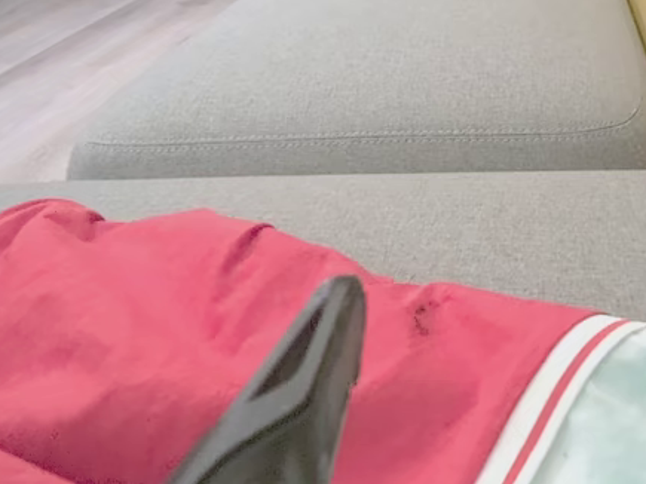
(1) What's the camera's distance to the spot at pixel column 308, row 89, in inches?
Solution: around 27.1 in
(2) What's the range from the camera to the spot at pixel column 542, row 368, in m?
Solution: around 0.230 m
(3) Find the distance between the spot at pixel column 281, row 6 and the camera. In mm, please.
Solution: around 906 mm
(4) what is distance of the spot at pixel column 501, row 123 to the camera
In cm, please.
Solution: around 60.5 cm
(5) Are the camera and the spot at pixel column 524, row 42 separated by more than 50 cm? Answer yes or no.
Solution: yes
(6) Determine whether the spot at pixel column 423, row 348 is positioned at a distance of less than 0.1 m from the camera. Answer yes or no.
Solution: no
